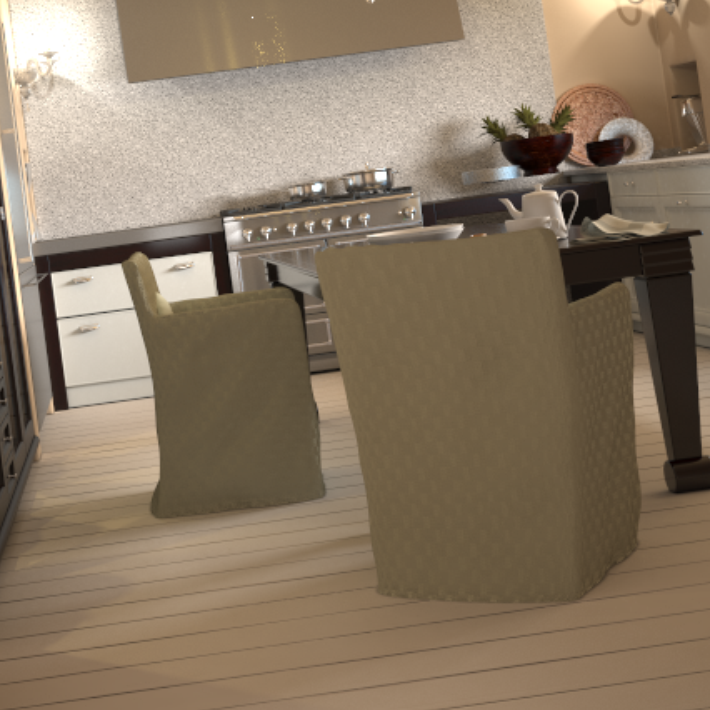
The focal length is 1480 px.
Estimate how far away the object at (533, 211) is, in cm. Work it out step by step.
Edge pixels: (500, 202), (578, 203)
Actual span ≈ 21.4 cm
Apparent span = √((578 − 500)² + (203 − 202)²) = 78 px
Depth = focal length × actual span / apparent span = 1480 × 21.4 / 78 = 406.1 cm
